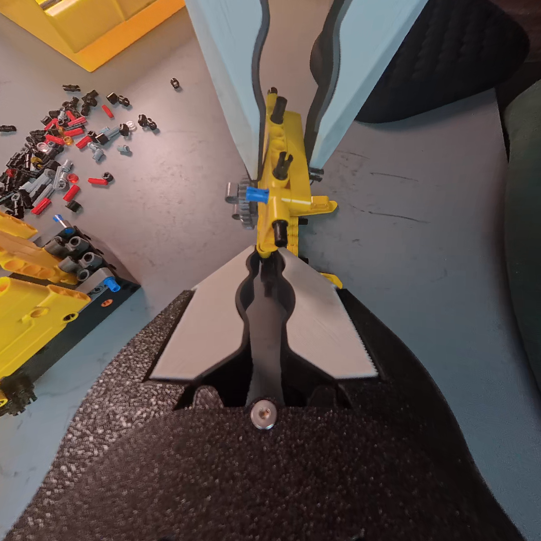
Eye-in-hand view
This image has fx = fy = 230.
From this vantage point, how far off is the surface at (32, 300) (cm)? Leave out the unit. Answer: 10.3
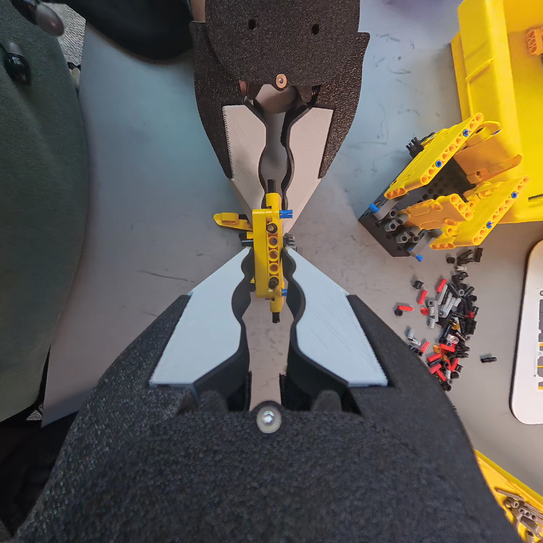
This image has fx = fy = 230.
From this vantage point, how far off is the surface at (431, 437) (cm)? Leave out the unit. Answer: 5.2
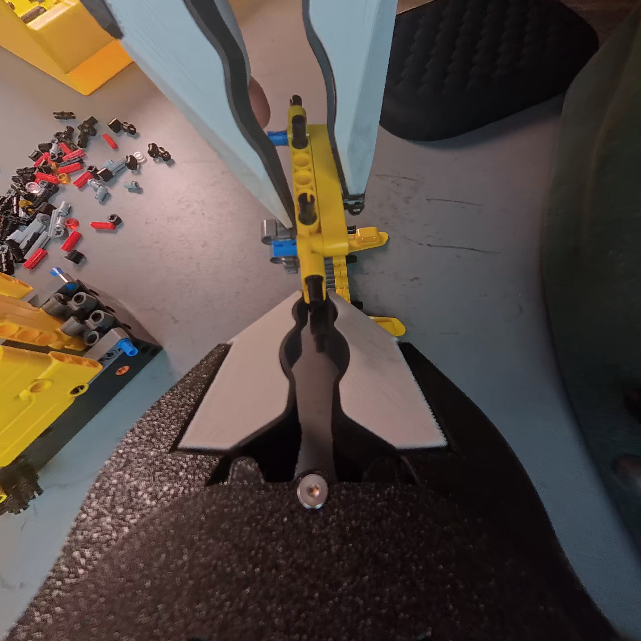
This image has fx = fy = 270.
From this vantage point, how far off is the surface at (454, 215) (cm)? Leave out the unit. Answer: 18.4
